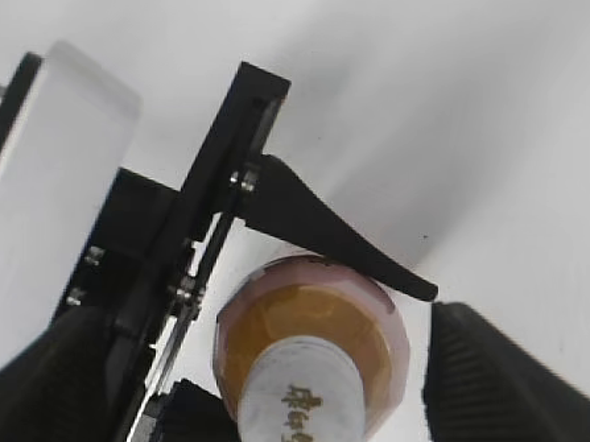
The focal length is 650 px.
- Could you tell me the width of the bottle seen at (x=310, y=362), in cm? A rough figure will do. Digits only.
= 6
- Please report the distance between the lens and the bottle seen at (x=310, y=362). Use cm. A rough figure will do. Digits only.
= 15
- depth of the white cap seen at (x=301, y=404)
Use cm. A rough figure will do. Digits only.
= 14
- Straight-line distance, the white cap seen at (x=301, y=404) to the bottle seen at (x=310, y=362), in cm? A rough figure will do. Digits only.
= 1
